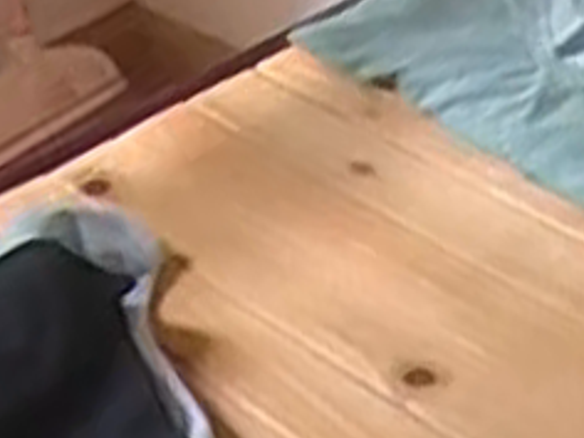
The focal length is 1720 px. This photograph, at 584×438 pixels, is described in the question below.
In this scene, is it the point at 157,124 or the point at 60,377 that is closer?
the point at 60,377

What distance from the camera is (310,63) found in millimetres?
1028

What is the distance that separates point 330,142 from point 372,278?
0.134 m

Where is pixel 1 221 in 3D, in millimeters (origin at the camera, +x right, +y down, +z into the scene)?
(-151, 2, 910)

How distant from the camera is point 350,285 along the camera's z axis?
854 mm

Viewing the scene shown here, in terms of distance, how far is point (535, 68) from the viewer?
0.957m

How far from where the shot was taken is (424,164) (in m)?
0.935

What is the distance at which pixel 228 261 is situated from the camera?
882 millimetres

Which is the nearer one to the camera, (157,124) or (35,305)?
(35,305)

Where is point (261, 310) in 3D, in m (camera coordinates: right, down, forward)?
(-0.015, 0.045, 0.846)

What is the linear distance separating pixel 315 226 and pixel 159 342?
4.44 inches

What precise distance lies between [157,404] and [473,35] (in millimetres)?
353

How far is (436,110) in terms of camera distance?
0.963 m

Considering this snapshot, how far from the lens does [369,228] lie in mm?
891

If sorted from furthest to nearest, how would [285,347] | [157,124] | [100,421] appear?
[157,124] > [285,347] > [100,421]

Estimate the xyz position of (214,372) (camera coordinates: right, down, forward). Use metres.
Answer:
(-0.037, 0.073, 0.820)

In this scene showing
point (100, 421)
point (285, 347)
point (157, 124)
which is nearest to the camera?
point (100, 421)

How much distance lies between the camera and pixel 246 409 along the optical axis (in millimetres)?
784

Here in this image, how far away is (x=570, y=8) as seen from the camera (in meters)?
1.019

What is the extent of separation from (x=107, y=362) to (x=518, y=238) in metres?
0.229

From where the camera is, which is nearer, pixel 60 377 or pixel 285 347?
pixel 60 377

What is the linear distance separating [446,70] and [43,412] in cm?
35.4

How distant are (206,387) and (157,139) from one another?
0.230m
